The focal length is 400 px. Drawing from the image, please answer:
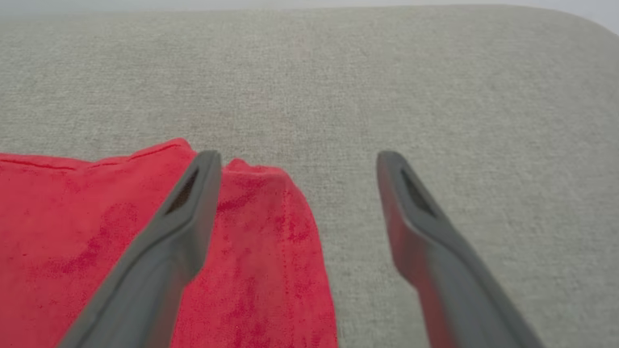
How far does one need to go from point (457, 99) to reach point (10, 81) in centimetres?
30.5

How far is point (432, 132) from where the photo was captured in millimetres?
233

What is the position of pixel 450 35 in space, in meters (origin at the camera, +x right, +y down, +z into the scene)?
(0.113, -0.111, 0.312)

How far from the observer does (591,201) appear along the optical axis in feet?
0.680

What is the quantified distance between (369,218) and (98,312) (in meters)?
0.143

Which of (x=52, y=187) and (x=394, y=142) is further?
(x=394, y=142)

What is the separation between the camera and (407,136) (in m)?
0.230

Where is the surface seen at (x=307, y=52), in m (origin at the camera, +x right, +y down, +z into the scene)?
(-0.002, -0.091, 0.288)

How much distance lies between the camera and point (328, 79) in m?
0.264

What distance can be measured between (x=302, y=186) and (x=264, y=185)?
2.8 cm

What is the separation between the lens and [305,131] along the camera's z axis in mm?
229

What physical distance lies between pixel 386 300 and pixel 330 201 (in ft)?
0.174

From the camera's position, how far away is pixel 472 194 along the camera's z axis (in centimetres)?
20.5

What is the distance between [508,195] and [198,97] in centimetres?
18.7

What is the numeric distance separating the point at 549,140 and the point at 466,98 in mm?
53

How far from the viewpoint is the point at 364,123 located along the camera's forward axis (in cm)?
23.6

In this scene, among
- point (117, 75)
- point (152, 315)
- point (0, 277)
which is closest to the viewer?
point (152, 315)

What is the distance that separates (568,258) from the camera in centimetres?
18.6

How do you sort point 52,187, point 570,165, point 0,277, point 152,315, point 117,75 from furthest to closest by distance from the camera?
1. point 117,75
2. point 570,165
3. point 52,187
4. point 0,277
5. point 152,315

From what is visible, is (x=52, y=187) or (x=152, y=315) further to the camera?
(x=52, y=187)

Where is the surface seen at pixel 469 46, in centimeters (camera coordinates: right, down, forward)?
(12.3, -9.9, 30.1)

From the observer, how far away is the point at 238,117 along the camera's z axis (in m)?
0.235

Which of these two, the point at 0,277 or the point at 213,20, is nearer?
the point at 0,277
